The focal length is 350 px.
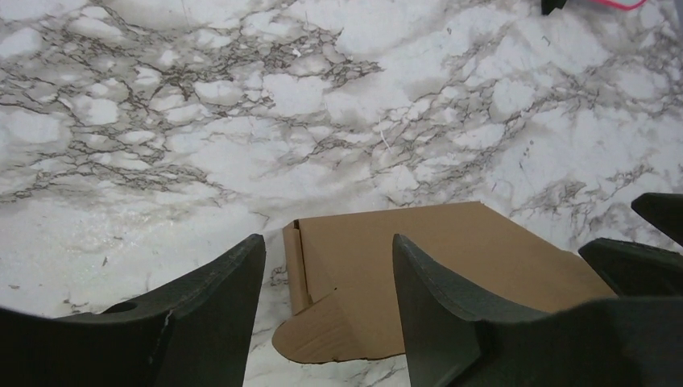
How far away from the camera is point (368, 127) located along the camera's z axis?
34.9cm

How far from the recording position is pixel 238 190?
30.1 cm

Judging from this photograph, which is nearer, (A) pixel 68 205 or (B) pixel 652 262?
(B) pixel 652 262

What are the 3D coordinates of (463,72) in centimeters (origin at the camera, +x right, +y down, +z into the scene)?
(13.6, -14.3, 39.7)

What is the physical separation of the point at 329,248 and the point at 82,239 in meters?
0.188

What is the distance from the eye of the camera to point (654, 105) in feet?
1.681

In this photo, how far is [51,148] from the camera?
0.849ft

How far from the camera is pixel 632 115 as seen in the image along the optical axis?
0.494 m

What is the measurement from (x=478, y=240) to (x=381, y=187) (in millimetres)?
116

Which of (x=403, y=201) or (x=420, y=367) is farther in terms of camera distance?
(x=403, y=201)

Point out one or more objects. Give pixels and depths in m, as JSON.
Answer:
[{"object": "box", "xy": [469, 250], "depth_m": 0.247}]

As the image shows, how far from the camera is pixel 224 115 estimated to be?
304 millimetres

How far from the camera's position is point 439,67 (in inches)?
15.23

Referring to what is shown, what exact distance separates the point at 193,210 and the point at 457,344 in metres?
0.266

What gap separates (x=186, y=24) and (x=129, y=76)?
6.7 cm

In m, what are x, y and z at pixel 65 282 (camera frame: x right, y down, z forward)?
(-0.205, 0.062, 0.254)

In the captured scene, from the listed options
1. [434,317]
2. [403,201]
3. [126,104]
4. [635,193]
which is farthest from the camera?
[635,193]

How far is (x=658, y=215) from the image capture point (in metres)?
0.215
